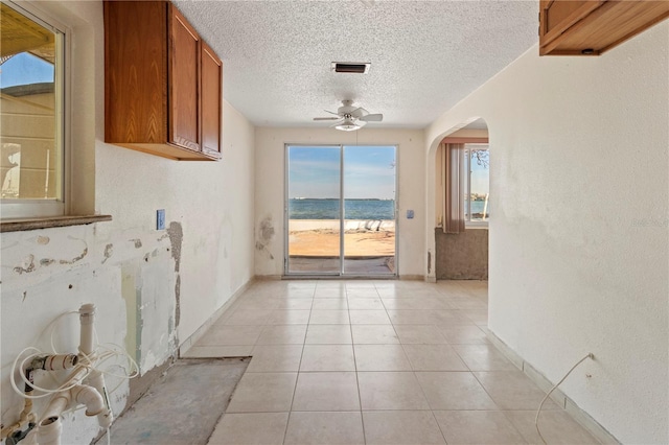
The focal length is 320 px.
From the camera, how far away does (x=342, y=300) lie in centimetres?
421

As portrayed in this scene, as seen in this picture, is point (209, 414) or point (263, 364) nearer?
point (209, 414)

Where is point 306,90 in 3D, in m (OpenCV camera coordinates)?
(-0.29, -1.40, 3.38)

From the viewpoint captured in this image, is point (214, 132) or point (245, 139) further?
point (245, 139)

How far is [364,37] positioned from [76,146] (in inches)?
74.4

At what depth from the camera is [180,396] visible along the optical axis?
2.15m

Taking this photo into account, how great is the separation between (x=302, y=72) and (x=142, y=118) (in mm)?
1575

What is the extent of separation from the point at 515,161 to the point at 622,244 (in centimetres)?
116

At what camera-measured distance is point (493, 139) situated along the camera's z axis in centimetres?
293

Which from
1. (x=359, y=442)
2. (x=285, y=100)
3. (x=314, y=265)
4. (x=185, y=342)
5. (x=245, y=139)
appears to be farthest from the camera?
(x=314, y=265)

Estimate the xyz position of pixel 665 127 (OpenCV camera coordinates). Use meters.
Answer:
(1.44, -0.41, 1.39)

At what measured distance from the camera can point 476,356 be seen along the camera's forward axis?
8.83 ft

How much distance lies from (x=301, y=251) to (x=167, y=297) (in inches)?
335

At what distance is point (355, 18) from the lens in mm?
2027

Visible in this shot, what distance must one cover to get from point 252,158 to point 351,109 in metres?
2.14

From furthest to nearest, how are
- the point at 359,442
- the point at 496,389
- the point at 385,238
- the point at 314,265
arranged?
the point at 385,238 > the point at 314,265 > the point at 496,389 > the point at 359,442

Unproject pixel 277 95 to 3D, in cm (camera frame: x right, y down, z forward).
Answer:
(-64, -142, 357)

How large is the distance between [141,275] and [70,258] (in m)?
0.62

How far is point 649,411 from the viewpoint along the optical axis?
1478 millimetres

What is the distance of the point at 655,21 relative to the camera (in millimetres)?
1412

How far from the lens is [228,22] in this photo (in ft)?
6.86

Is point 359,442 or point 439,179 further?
point 439,179

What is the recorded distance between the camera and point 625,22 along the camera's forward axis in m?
1.40
